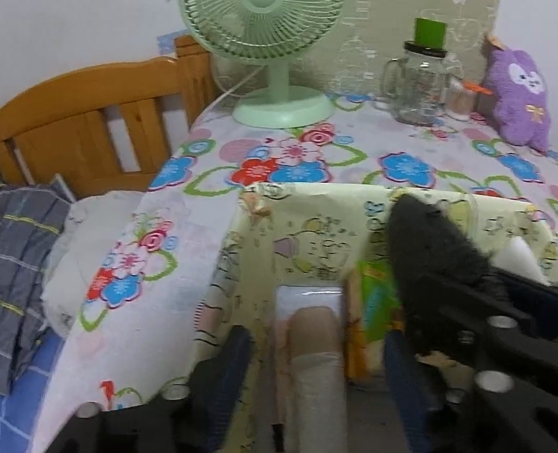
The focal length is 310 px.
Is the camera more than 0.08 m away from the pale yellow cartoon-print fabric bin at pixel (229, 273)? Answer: yep
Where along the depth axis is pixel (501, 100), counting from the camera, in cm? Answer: 44.8 cm from the camera.
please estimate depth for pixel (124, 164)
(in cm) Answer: 75.1 cm from the camera.
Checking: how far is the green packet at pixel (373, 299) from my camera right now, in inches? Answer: Roughly 6.5 in from the viewpoint.
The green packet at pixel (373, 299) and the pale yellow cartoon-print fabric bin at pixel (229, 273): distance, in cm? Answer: It comes to 8.1 cm.
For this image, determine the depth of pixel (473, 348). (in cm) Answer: It's about 7.4 cm away.
